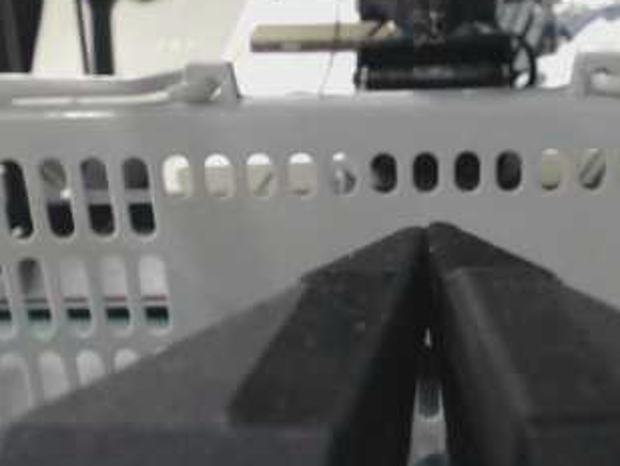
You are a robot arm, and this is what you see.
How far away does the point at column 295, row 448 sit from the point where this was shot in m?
Its depth is about 0.085 m.
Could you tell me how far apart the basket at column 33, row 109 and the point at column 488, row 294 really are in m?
That's roughly 0.402 m.
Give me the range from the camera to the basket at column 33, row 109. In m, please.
About 0.500 m.
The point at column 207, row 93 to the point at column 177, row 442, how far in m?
I get 0.426 m.
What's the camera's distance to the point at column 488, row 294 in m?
Approximately 0.120 m.
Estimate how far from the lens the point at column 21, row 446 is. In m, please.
Roughly 0.085 m from the viewpoint.
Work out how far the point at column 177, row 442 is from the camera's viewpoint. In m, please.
Somewhere near 0.085 m.
